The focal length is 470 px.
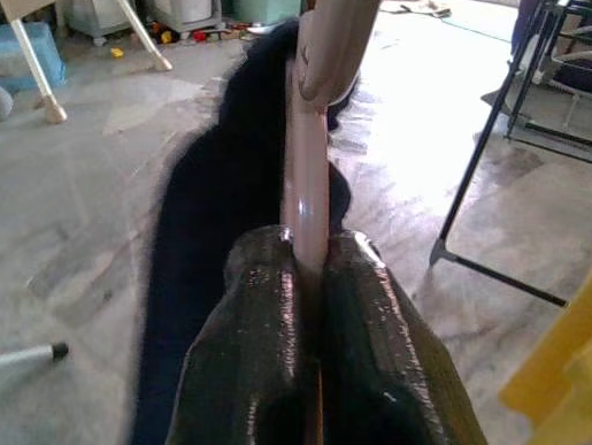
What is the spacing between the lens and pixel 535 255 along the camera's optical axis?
1198 mm

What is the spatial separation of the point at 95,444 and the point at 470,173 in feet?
3.002

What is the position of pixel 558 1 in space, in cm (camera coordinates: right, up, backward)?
(52.5, 44.3, -99.0)

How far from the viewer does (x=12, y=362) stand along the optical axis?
835 mm

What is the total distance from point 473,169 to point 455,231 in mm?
246

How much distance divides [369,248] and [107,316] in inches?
39.50

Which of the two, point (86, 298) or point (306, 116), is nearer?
point (306, 116)

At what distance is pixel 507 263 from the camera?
1.171 metres

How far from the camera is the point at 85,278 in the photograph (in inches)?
41.42

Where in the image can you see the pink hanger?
(312, 138)

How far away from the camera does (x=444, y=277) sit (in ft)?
3.678

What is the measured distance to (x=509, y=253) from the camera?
3.939 feet

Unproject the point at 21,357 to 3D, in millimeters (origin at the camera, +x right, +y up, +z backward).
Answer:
(-506, -248, -846)

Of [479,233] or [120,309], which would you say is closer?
[120,309]

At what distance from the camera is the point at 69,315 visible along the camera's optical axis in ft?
3.208

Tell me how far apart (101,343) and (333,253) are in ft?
3.175

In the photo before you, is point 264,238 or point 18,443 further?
point 18,443

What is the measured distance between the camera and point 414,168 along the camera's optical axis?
1.463 metres
